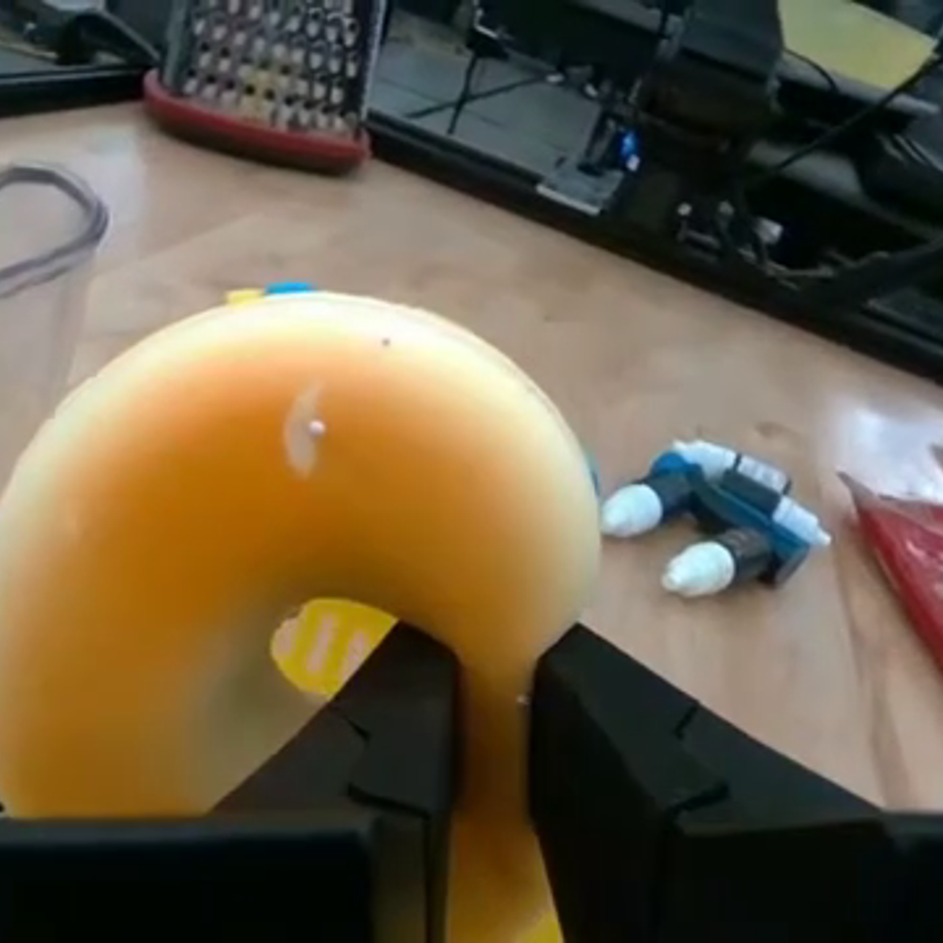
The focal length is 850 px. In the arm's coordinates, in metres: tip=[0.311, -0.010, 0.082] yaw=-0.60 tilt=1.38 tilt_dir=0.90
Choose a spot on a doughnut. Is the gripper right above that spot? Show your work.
Doughnut: pixel (313, 449)
Where the gripper would land: (475, 628)
Error right in the picture ≈ -0.027 m
Error up in the picture ≈ -0.008 m (measured parallel to the ground, though from here the point appears above the landing spot)
Picture right, in the arm's axes = (cos(yaw), sin(yaw)) = (cos(-0.60), sin(-0.60)) = (0.825, -0.565)
Picture up, in the arm's axes = (-sin(yaw), cos(yaw)) = (0.565, 0.825)
Move = error right · picture right + error up · picture up = -0.027 · (0.825, -0.565) + (-0.008) · (0.565, 0.825) = (-0.027, 0.009) m
Goal = tip + move = (0.311, -0.010) + (-0.027, 0.009) = (0.284, -0.001) m
Distance to move = √((-0.027)² + 0.009²) = 0.028 m
Lined up (within 0.02 m)? 0.028 ≥ 0.02, so no
